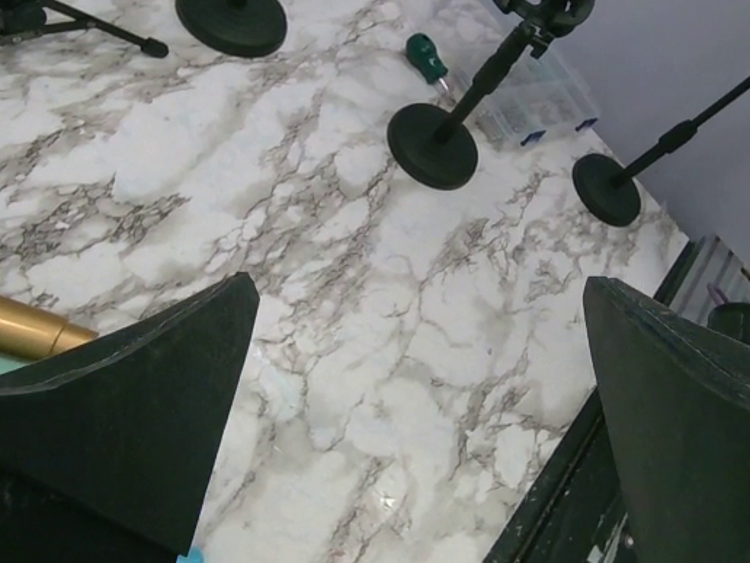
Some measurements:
- the gold microphone located at (22, 328) approach depth from fingertips: 8.8 cm.
- lateral move to align with the gold microphone located at (22, 328): Left 25.2 cm.
